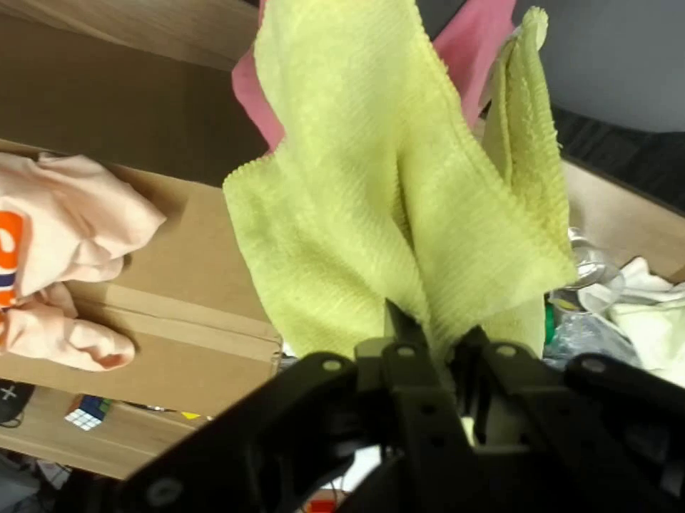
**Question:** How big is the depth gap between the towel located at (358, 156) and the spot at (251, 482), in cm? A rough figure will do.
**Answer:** around 7 cm

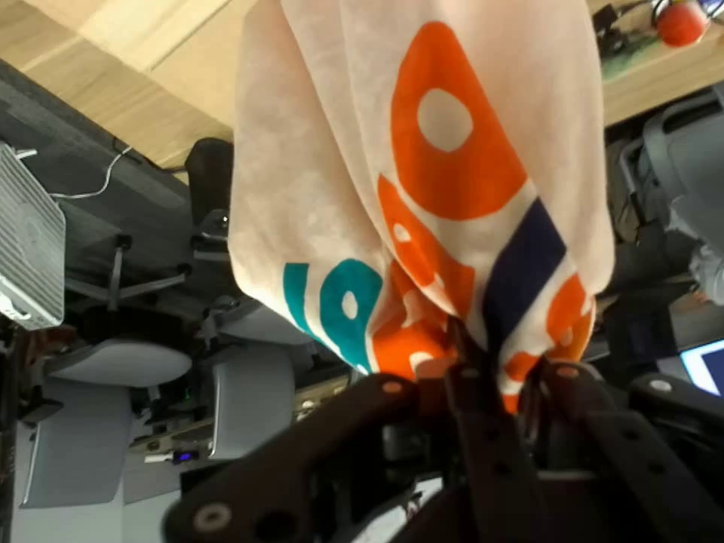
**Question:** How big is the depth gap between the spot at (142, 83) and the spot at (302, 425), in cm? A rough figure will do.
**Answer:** around 82 cm

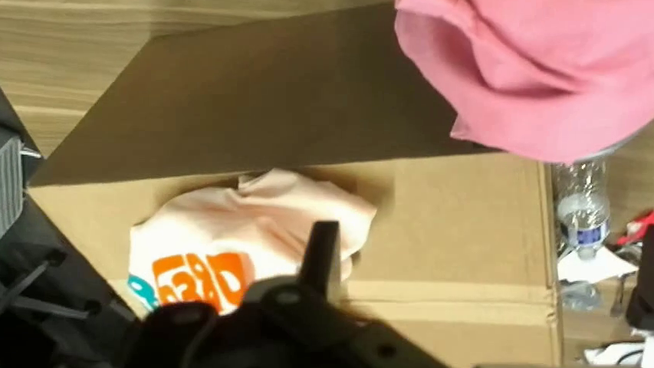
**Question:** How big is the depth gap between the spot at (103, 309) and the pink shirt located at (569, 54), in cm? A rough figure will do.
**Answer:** around 267 cm

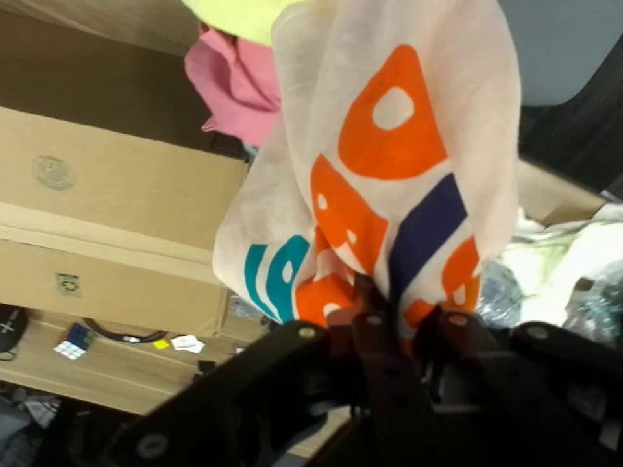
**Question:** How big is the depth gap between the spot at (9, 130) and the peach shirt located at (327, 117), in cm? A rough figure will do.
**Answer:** around 39 cm

